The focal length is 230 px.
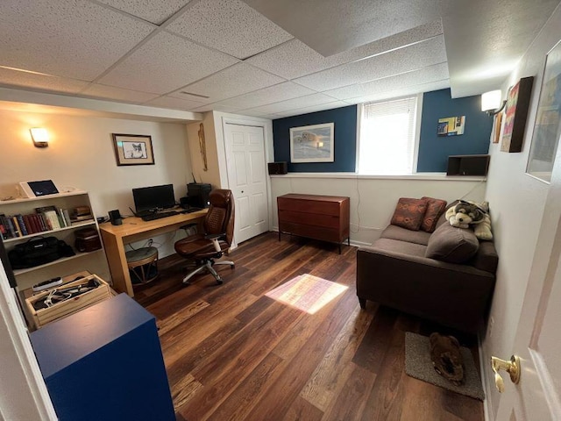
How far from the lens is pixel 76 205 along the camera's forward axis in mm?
2697

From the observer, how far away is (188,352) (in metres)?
1.83

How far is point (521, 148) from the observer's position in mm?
1349

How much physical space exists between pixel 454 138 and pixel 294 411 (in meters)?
3.29

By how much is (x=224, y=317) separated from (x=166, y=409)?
38.9 inches

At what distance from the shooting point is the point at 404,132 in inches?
125

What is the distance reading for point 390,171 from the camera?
11.1 ft

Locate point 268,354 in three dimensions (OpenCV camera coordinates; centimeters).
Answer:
(-9, 112, 179)

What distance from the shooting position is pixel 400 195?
3.22 meters

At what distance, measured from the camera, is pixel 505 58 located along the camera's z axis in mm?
1601

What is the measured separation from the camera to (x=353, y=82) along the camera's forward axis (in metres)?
2.30

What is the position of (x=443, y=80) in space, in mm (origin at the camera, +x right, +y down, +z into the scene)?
(1698, -1359, 2402)

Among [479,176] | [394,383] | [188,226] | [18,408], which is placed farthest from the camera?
[188,226]

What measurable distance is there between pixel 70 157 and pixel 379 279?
3616 millimetres

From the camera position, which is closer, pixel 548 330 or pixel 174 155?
pixel 548 330

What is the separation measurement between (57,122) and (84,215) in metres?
1.08

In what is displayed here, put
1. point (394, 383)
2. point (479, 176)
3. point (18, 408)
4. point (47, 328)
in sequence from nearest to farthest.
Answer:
point (18, 408) < point (47, 328) < point (394, 383) < point (479, 176)

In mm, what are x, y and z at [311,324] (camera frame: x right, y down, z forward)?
(280, 1030, 2072)

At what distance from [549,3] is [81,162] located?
3999mm

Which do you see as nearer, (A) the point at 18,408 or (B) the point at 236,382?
(A) the point at 18,408

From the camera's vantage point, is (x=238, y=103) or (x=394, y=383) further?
(x=238, y=103)

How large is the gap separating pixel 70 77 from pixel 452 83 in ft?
10.8

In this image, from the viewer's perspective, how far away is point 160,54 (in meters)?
1.51
